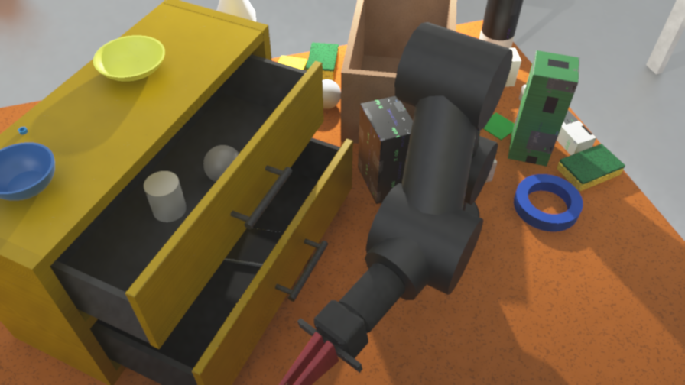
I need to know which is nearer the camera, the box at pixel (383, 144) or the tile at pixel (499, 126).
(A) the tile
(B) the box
B

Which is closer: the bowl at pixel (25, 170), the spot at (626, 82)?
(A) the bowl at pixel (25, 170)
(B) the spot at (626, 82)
A

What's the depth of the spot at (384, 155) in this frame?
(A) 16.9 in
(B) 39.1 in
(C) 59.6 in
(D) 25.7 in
B

